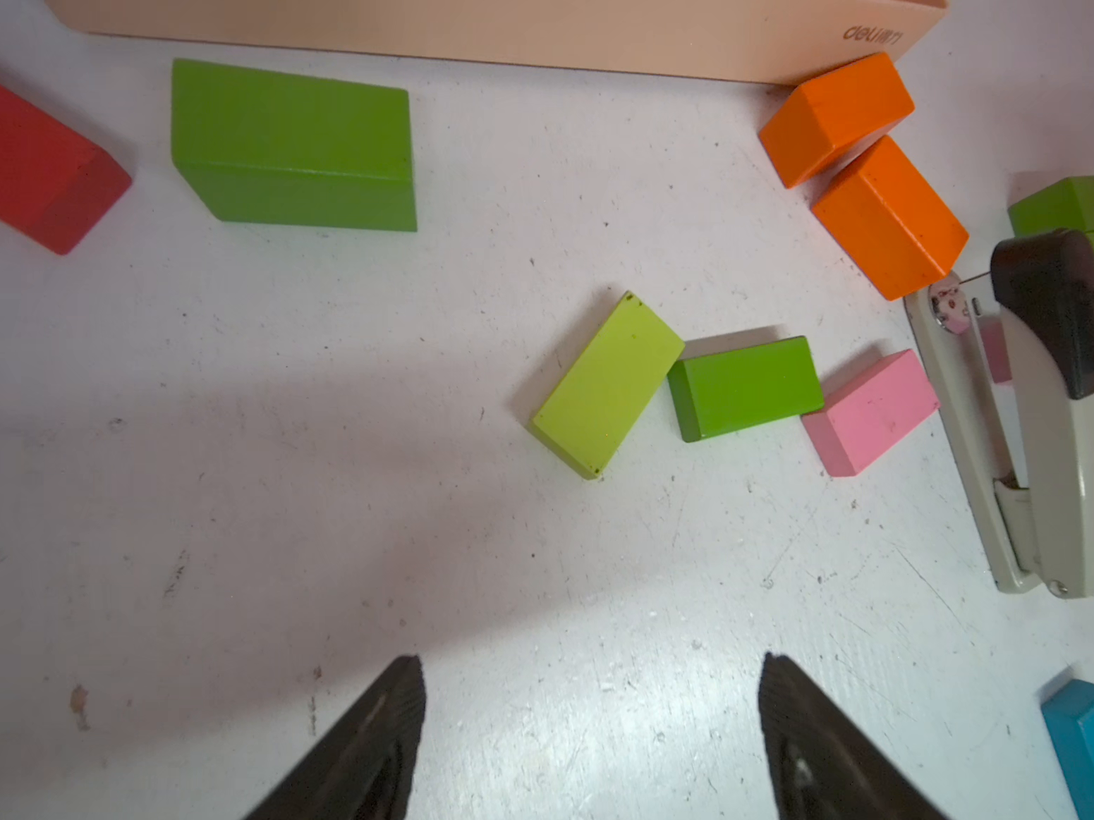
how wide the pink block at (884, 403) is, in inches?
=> 1.2 in
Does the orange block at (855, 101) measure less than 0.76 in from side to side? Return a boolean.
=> false
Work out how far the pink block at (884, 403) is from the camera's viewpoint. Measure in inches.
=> 7.9 in
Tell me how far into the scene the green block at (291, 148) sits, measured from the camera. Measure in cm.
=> 13.2 cm
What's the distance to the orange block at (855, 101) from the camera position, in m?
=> 0.203 m
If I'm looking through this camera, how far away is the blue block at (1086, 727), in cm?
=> 21.0 cm
